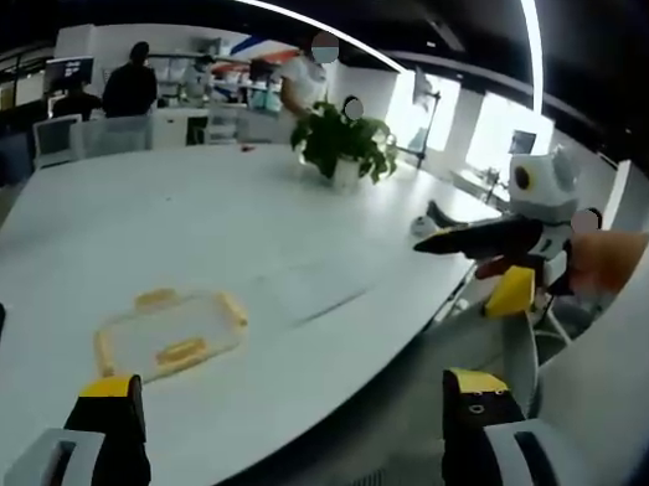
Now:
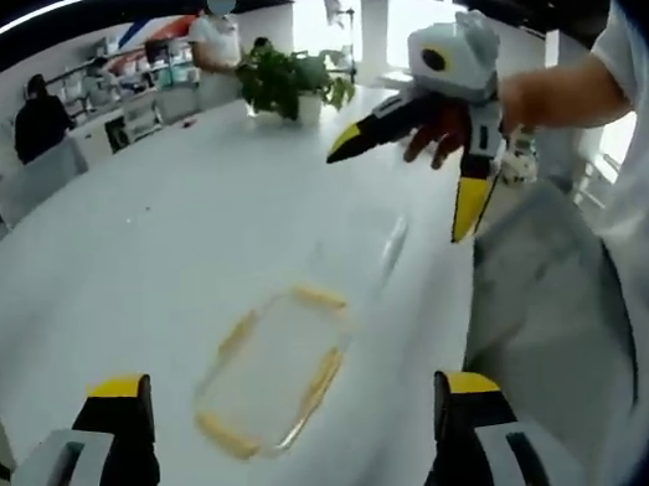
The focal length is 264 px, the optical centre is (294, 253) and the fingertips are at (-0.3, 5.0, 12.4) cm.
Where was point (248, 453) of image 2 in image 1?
[107, 371]
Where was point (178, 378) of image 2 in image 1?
[104, 307]
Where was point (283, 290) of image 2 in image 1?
[211, 292]
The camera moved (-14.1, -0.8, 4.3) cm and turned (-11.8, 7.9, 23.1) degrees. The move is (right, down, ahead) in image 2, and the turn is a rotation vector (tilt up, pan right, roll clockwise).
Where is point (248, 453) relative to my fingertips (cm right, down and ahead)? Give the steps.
In image 1: (107, 371)
Lens distortion: too large to triangulate
Depth ≈ 18.4 cm
Right of the camera ≈ -4.1 cm
Down from the camera ≈ 18.0 cm
From the fingertips = (right, down, depth) - fingertips = (-4.1, 18.0, 18.4) - (-0.3, 5.0, 12.4) = (-3.8, 13.0, 6.0) cm
If I closed now, would that point be between the fingertips? no
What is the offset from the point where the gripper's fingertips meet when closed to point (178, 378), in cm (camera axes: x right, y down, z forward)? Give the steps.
In image 1: (104, 307)
Lens distortion: too large to triangulate
Depth ≈ 23.7 cm
Right of the camera ≈ -12.4 cm
Down from the camera ≈ 13.3 cm
From the fingertips = (right, down, depth) - fingertips = (-12.4, 13.3, 23.7) - (-0.3, 5.0, 12.4) = (-12.1, 8.3, 11.3) cm
If I closed now, would that point be between the fingertips? no
